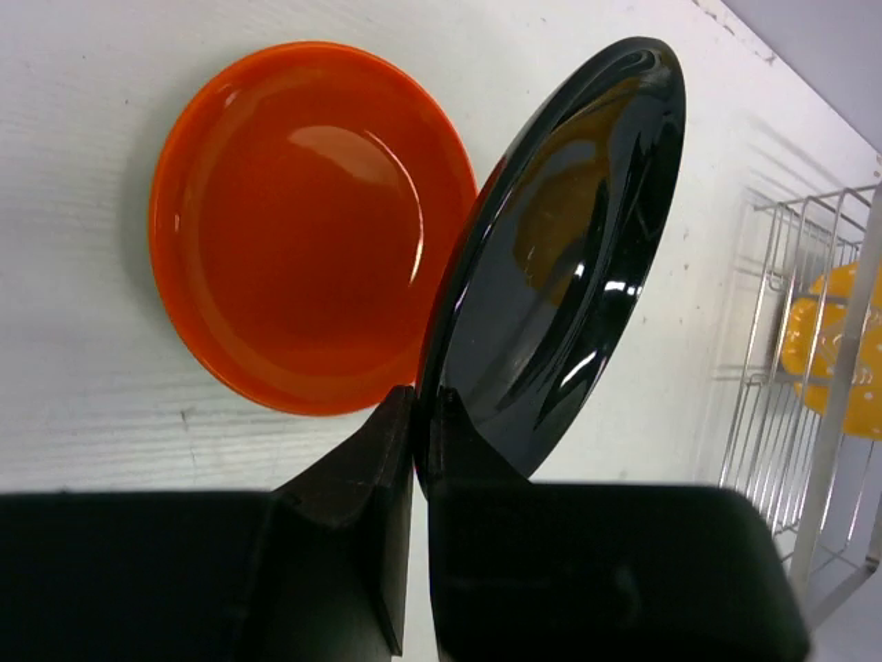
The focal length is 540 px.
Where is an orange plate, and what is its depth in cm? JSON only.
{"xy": [313, 196], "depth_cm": 22.5}
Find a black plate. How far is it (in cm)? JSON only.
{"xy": [549, 268], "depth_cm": 19.8}
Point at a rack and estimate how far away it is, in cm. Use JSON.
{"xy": [813, 479], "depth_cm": 44.0}
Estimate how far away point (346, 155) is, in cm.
22.9
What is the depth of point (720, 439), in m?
0.555
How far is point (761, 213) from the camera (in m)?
0.520
